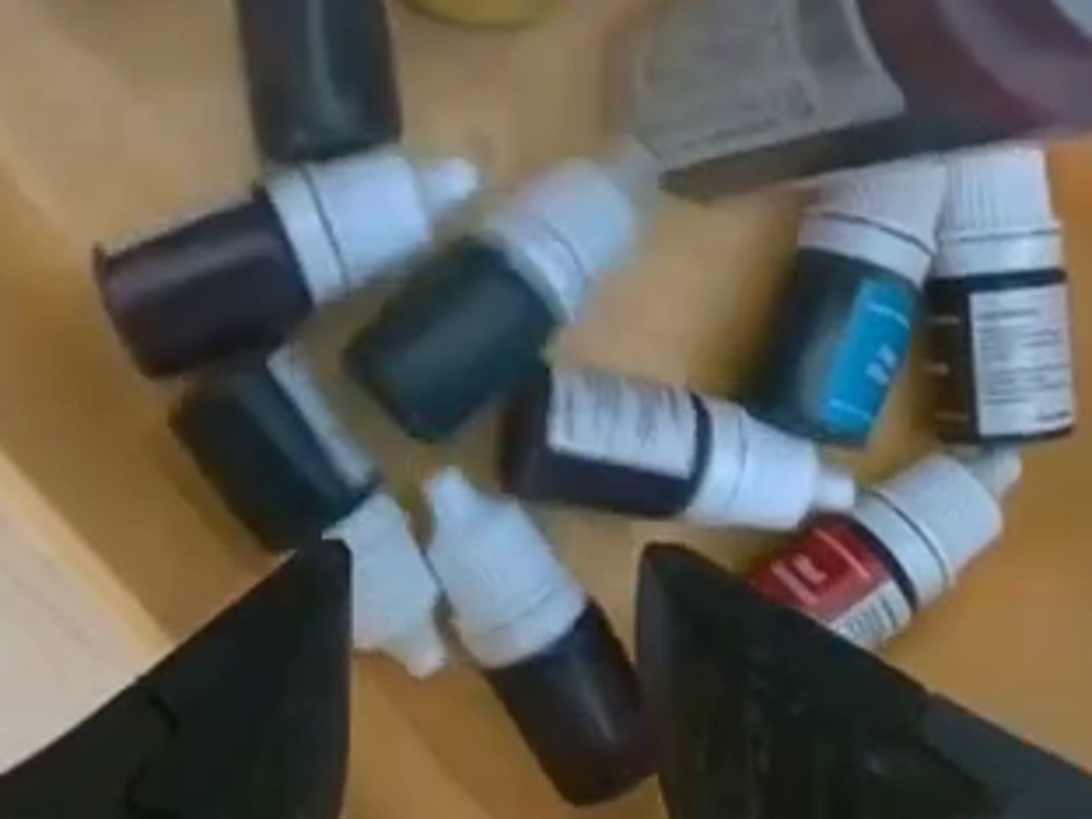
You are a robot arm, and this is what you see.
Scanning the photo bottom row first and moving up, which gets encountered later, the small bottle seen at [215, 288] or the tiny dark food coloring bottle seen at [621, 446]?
The small bottle.
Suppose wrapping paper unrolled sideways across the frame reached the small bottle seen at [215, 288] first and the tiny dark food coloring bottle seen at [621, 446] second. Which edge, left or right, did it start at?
Left.
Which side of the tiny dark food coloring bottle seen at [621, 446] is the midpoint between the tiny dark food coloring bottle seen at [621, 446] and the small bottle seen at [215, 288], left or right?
Left.
